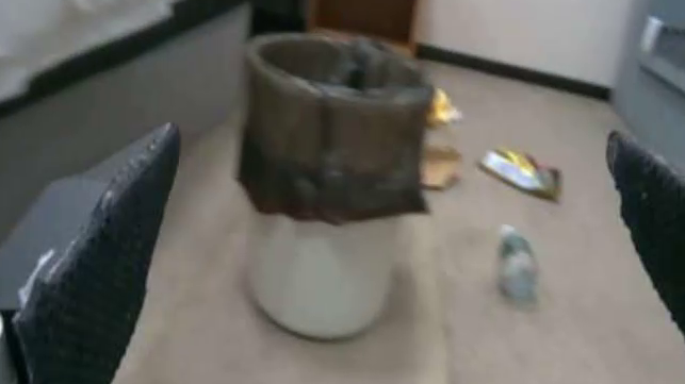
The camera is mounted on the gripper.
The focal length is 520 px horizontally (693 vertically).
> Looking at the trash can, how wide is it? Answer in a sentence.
I'd say 0.219 m.
